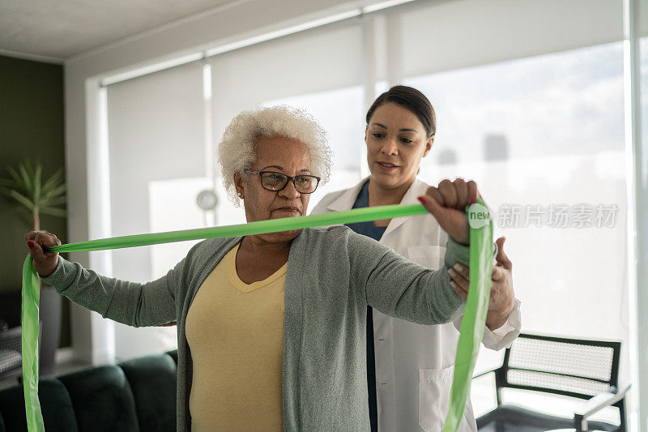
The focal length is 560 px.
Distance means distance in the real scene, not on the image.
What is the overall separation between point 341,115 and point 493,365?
2041 mm

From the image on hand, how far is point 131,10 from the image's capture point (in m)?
4.73

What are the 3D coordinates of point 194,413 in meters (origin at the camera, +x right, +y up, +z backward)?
(-0.31, -0.48, -1.36)

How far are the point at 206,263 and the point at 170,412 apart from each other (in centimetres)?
104

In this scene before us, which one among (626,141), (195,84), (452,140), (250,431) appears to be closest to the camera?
(250,431)

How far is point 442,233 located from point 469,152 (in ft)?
6.43

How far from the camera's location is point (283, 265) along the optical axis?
51.5 inches

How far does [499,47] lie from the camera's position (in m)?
3.40

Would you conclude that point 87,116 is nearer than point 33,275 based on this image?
No

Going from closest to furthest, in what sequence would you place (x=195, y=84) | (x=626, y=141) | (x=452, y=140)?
(x=626, y=141)
(x=452, y=140)
(x=195, y=84)

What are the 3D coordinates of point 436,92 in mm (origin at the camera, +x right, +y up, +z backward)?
(745, 818, -3711)

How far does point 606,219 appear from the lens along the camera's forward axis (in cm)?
308

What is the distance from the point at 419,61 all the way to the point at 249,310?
116 inches

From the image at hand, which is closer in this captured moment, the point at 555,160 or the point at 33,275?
the point at 33,275

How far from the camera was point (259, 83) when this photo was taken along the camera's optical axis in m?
4.67

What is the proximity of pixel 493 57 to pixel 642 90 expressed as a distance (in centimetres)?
87

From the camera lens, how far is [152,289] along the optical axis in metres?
1.54

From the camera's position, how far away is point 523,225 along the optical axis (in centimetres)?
339

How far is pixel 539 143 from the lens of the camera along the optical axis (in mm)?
3285

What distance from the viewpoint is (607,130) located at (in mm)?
3041

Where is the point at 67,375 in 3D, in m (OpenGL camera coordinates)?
(-0.93, -0.58, -2.02)

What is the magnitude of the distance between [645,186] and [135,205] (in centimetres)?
462

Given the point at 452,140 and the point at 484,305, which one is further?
the point at 452,140
